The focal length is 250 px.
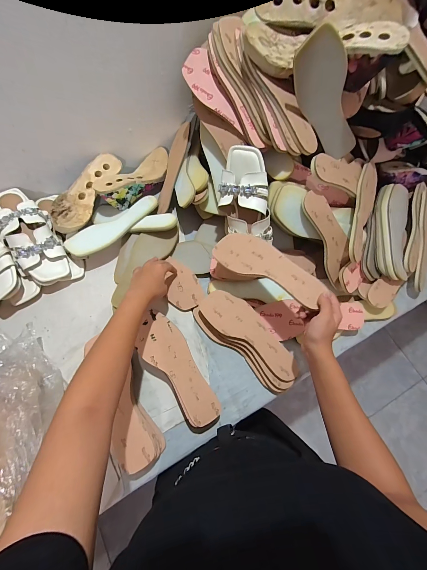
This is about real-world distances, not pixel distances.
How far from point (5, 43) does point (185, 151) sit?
359mm

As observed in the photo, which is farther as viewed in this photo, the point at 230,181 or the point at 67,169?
the point at 67,169

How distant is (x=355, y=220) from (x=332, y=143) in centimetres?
16.6

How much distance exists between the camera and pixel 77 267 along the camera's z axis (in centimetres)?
60.5

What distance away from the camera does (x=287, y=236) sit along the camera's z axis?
63.2cm

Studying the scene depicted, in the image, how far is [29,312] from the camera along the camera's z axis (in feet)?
1.895

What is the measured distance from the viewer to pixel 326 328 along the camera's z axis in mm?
404

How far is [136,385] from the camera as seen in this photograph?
530 millimetres

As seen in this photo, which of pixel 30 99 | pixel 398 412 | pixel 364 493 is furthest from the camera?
pixel 398 412

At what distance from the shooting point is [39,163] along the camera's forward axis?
58.9 centimetres

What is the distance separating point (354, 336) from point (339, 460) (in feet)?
0.963

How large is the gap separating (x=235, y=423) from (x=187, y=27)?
824 mm

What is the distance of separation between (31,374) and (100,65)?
627 mm

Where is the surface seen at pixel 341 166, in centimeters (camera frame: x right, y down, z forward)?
(26.6, -24.5, 52.7)

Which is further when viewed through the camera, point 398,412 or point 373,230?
point 398,412

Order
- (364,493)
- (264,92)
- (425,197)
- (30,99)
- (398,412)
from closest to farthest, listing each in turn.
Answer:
(364,493) → (264,92) → (30,99) → (425,197) → (398,412)

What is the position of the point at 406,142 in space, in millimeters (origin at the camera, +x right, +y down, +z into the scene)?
(422, -311, 557)

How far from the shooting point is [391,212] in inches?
23.30

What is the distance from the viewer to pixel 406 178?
63.3cm

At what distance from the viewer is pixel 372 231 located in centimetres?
58.9

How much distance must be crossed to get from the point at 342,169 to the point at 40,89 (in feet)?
2.081

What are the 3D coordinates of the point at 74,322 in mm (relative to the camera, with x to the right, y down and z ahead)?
(-314, 85, 575)

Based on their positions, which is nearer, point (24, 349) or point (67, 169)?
point (24, 349)
